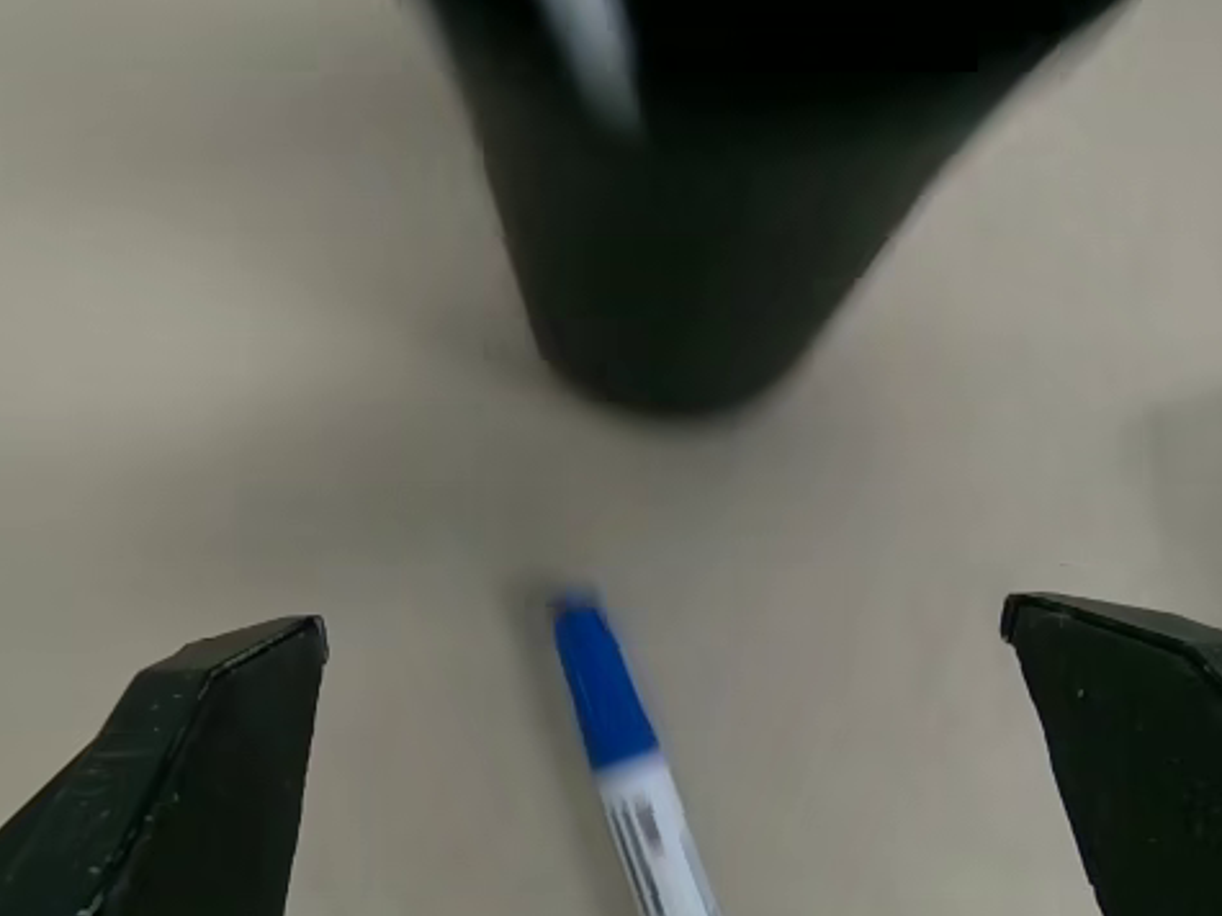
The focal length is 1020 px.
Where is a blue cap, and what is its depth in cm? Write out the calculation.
Location: (613, 724)
Endpoints: (570, 594), (626, 760)
Span in pixels = sqrt((626 - 570)^2 + (760 - 594)^2) = 175 px
Actual span: about 3.1 cm
Distance = focal length * actual span / span in pixels = 1020 * 3.1 / 175 = 18.1 cm
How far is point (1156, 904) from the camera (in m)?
0.080
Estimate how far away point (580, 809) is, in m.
0.180
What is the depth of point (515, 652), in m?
0.185
